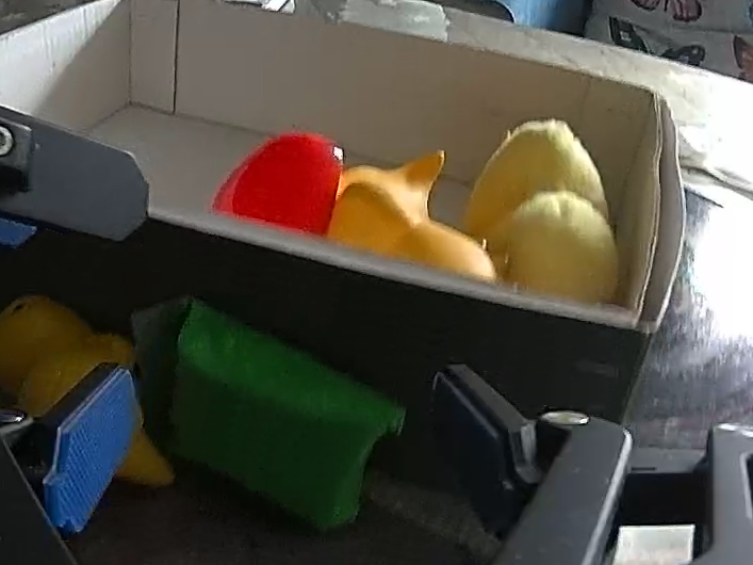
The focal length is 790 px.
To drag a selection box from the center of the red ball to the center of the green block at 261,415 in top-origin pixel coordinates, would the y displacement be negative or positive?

Positive.

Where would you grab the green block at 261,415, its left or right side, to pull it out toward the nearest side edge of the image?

Left.

